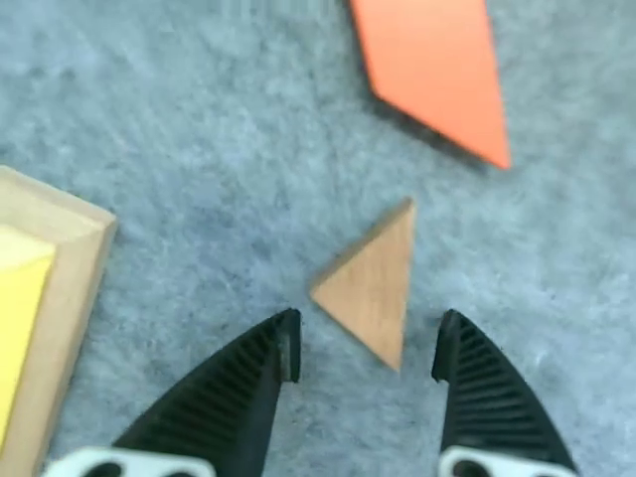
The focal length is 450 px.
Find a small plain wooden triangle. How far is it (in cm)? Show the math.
Location: (372, 288)
Opposite edges: (318, 275), (408, 285)
Size in the image = sqrt((408 - 318)^2 + (285 - 275)^2) = 91 px
True size ≈ 2.3 cm
Depth = focal length * true size / size in the image = 450 * 2.3 / 91 = 11.4 cm
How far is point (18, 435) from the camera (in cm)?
13.0
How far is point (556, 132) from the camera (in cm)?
10.6
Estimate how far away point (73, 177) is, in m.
0.11
